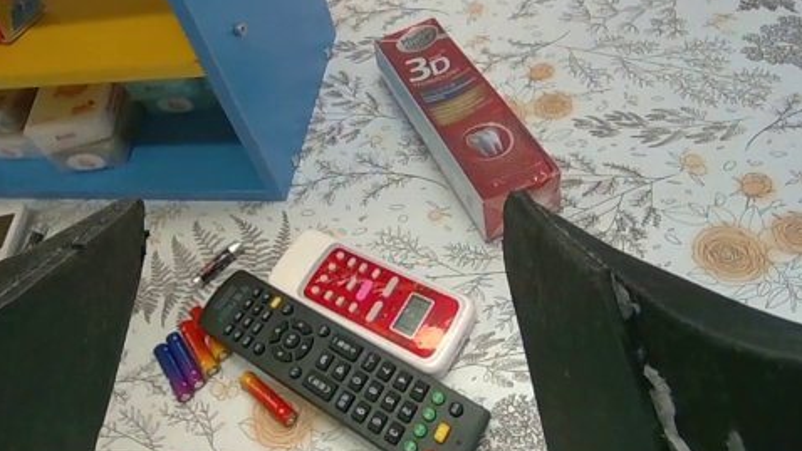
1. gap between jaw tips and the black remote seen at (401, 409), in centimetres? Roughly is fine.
25 cm
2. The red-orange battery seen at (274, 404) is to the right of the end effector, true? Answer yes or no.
no
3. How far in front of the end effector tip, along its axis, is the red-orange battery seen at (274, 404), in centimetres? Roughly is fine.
4 cm
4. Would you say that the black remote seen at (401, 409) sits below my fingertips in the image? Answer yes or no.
yes
